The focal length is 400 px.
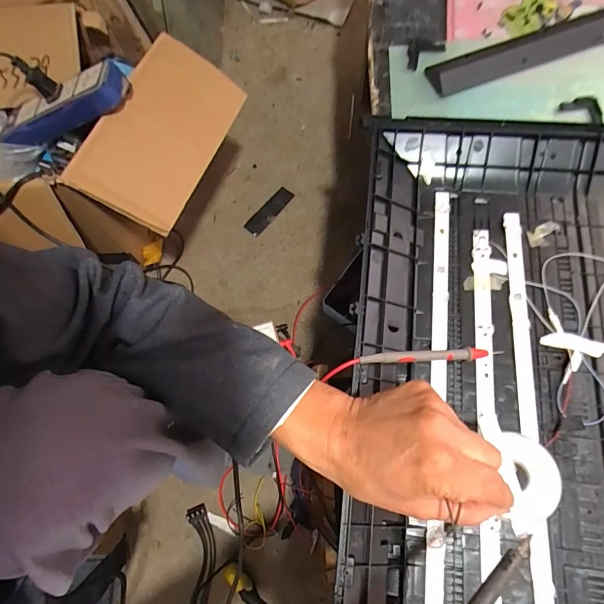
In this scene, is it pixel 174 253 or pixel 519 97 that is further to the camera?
pixel 174 253

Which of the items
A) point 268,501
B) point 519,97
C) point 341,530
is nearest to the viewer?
point 341,530

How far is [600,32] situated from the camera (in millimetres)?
480

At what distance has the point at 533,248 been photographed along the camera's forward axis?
0.42 m

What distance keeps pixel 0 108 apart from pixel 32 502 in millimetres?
546

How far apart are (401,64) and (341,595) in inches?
22.81

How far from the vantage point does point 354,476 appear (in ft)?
0.89

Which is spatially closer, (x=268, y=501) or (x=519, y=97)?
(x=519, y=97)

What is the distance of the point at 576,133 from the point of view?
1.393ft

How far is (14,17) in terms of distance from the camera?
0.50 m

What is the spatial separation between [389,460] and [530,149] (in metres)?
0.38

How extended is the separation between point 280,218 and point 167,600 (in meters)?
0.66

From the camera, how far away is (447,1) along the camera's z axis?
524 mm

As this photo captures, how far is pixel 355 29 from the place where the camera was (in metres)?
0.90

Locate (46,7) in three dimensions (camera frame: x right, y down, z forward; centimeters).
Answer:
(-32.6, -37.5, 50.4)

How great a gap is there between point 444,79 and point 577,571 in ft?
1.68

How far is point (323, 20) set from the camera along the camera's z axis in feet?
2.99

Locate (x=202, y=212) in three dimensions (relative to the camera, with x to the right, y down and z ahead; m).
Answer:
(-0.197, -0.176, 0.779)

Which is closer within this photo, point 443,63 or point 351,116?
point 443,63

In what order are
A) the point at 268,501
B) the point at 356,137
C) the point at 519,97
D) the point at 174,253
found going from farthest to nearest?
1. the point at 356,137
2. the point at 174,253
3. the point at 268,501
4. the point at 519,97

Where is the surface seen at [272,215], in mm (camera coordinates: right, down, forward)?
(-57, -168, 774)

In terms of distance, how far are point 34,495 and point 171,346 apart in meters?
0.13

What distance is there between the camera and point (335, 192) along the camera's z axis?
2.579 ft
